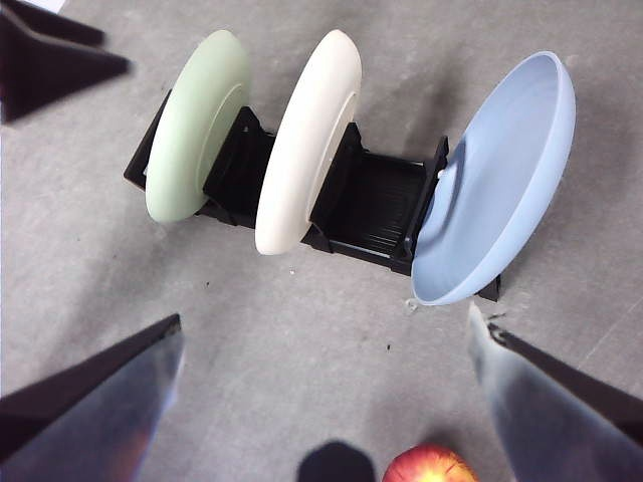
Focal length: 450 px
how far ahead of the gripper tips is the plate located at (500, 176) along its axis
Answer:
Around 0.241 meters forward.
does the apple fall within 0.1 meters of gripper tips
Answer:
no
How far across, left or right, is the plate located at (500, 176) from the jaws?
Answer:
Something like 0.137 meters right.
